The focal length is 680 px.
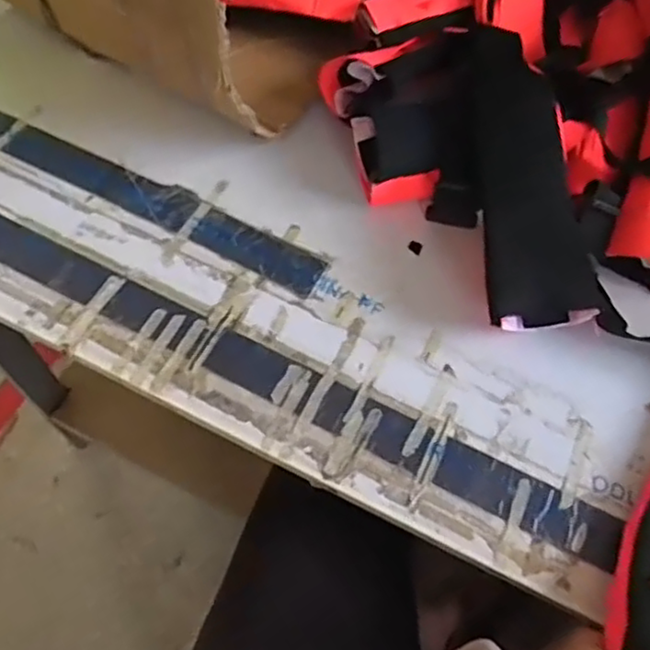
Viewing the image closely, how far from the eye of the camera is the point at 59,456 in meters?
1.24

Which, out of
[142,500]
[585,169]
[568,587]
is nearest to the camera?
[568,587]

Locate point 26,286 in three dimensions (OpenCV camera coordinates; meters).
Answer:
(-0.246, -0.033, 0.577)

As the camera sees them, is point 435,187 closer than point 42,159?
Yes

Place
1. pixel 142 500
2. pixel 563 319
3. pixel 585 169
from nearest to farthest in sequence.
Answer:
1. pixel 563 319
2. pixel 585 169
3. pixel 142 500

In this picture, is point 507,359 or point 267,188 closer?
point 507,359

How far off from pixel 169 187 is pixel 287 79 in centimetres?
15.3

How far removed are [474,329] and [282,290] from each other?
0.541 feet

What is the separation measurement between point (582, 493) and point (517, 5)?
0.44m

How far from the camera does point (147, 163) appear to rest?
632mm

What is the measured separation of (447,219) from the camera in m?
0.60

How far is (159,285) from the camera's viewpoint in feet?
1.91

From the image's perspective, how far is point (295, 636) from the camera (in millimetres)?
552

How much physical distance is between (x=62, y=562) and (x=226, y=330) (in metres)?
0.81

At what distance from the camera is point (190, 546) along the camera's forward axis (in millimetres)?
1180

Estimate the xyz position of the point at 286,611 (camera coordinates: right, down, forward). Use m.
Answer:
(-0.029, 0.223, 0.558)

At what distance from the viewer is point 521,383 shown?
545mm

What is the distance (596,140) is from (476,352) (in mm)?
222

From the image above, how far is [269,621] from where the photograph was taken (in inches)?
21.95

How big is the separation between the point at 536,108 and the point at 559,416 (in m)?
0.26

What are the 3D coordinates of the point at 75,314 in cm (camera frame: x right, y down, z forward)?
(-20.2, -1.0, 56.8)

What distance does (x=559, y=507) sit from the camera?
0.50 m

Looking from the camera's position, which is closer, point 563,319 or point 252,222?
point 563,319
